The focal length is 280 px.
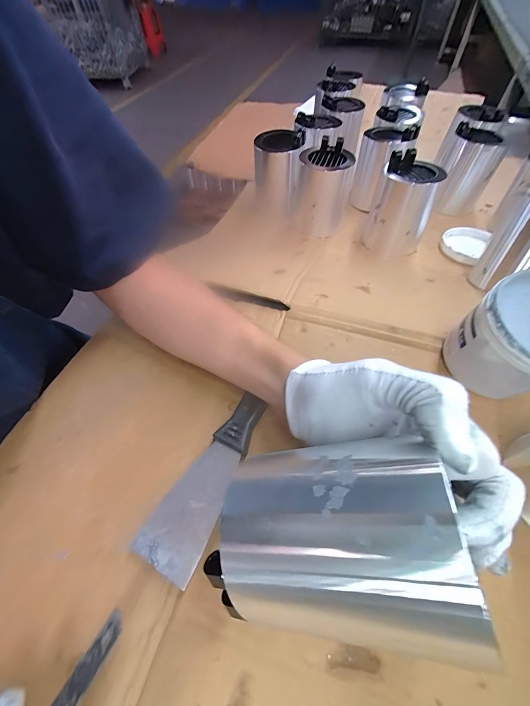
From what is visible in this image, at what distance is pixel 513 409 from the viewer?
25.4 centimetres

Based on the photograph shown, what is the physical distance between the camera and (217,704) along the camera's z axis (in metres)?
0.163

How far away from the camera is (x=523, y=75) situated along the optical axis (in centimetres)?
100.0

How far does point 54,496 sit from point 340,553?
231mm

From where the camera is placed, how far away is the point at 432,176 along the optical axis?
0.397 meters

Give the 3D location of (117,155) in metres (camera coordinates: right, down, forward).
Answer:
(-0.120, -0.162, 0.231)

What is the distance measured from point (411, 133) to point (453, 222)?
16.7cm

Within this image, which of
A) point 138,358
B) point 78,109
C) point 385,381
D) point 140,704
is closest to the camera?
point 385,381

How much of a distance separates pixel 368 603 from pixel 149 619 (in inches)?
6.01

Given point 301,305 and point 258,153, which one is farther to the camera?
point 258,153

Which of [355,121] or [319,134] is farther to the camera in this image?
[355,121]

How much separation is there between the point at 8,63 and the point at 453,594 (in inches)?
13.24

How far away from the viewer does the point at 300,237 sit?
0.520 metres

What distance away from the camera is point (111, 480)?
23.4cm

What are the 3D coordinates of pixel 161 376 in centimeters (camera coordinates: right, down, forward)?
(-10.4, 2.3, 28.5)

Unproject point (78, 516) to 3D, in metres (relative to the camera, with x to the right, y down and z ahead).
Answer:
(-0.145, 0.128, 0.221)

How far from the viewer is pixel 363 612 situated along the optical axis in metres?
0.123

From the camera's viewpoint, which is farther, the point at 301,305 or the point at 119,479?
the point at 301,305

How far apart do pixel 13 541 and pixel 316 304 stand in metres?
0.332

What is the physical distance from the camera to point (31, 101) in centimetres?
17.0

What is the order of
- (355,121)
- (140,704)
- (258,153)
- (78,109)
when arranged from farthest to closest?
1. (355,121)
2. (258,153)
3. (78,109)
4. (140,704)

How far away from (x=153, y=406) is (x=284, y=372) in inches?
5.31

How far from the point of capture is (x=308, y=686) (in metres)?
0.166
